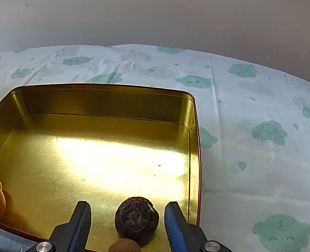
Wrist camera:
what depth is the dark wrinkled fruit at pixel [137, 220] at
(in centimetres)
14.3

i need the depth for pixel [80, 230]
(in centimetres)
8.2

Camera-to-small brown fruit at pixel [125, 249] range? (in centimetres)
12.4

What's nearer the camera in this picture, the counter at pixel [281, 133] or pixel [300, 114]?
counter at pixel [281, 133]

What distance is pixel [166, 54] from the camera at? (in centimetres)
41.8

